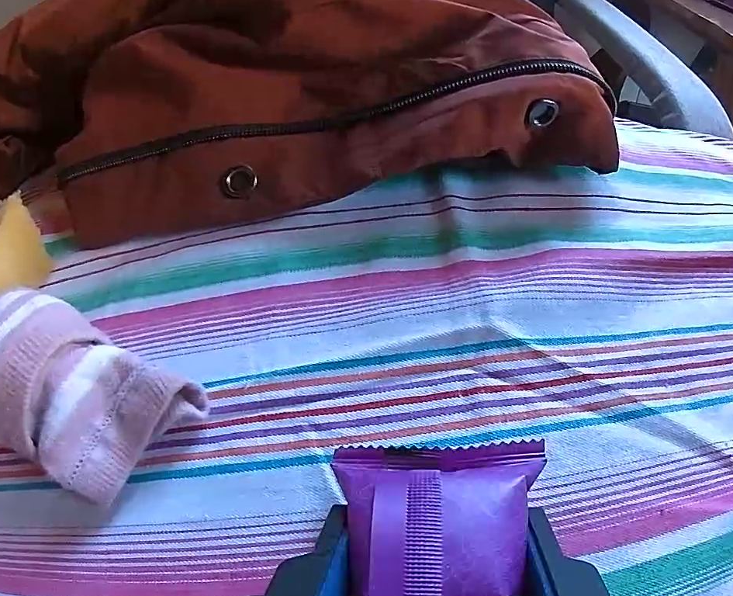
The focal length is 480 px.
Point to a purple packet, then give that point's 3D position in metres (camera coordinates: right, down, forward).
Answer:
(437,564), at (0.013, 0.051, 0.081)

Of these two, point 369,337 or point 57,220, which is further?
point 57,220

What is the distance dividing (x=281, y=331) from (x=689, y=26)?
712mm

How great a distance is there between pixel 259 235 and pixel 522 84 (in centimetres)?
12.1

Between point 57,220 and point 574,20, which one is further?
point 574,20

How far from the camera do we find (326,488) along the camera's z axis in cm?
12.5

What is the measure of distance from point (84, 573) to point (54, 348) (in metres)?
0.07

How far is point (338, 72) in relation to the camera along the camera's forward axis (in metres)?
0.20

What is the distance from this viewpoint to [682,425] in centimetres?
12.5

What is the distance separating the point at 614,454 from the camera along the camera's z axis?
0.400ft

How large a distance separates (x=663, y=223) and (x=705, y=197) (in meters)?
0.05

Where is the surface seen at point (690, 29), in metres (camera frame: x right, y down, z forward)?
(0.430, -0.422, 0.491)

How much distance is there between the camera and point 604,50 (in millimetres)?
459

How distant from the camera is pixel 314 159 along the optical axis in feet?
0.64

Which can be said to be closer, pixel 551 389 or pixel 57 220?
pixel 551 389

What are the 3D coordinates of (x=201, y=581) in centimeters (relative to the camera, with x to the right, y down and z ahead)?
(-4.9, 7.5, 11.0)

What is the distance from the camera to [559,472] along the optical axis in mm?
121

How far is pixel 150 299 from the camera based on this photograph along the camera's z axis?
0.18 metres
